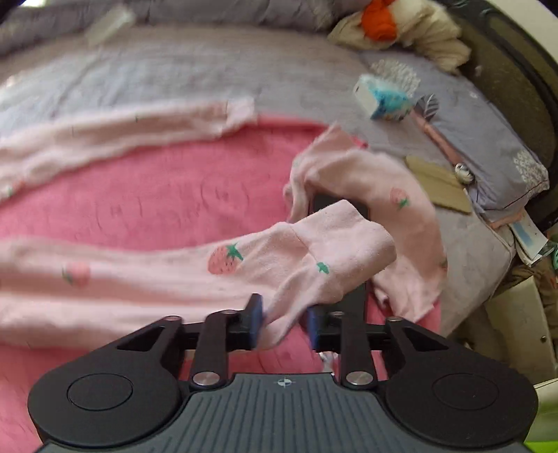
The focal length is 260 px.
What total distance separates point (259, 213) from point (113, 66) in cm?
47.2

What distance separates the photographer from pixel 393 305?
0.944 ft

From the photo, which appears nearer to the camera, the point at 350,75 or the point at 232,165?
the point at 232,165

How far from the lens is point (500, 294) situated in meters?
0.546

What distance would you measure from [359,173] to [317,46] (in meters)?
0.597

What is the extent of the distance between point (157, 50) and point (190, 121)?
1.028 ft

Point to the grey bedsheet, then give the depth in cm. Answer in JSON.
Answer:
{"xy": [174, 69], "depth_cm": 41.6}

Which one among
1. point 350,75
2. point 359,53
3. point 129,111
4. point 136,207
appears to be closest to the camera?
point 136,207

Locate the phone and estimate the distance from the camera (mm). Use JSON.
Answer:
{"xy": [352, 299], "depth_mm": 278}

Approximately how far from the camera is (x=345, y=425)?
41mm

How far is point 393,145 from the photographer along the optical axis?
509mm

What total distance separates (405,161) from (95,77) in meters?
0.675

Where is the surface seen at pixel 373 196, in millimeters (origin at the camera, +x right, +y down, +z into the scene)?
(117, -56, 326)

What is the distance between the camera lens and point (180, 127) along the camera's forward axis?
344 mm

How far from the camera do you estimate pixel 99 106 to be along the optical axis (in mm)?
323

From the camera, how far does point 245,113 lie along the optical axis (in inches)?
14.83

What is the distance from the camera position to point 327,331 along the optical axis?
0.284ft

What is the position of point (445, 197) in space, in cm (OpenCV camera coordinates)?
(34.5, -9.0, 47.6)

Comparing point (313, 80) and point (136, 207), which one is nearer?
point (136, 207)
